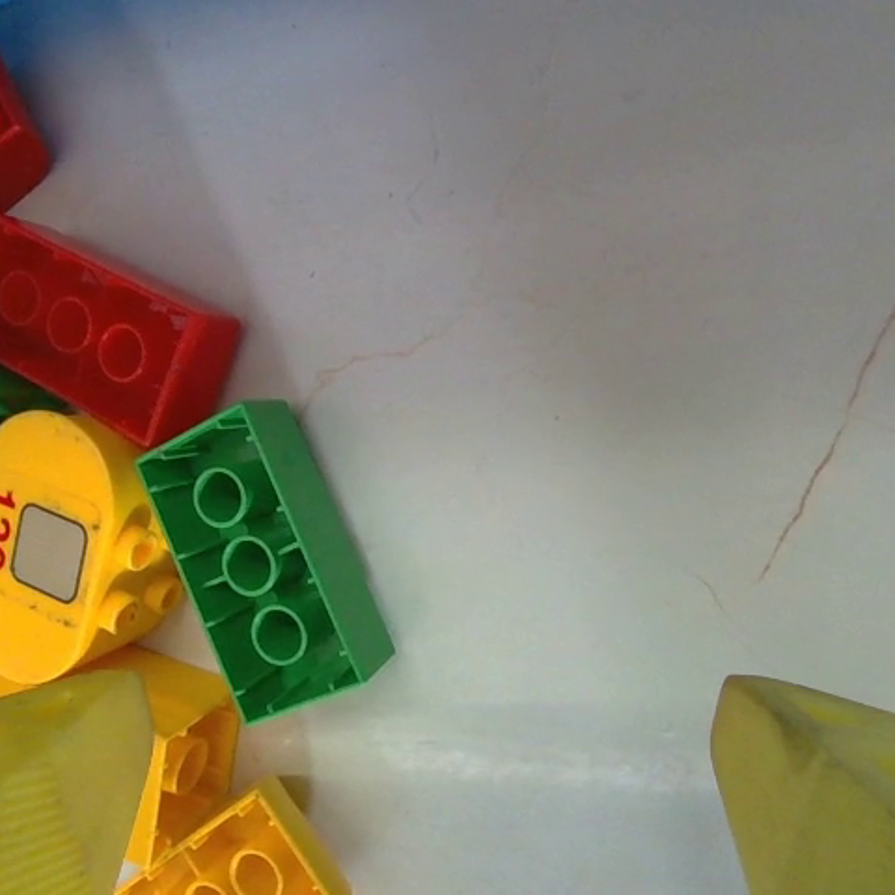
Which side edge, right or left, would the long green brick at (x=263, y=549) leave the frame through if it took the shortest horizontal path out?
Left
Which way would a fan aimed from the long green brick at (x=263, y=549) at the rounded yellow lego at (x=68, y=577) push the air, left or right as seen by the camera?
Left
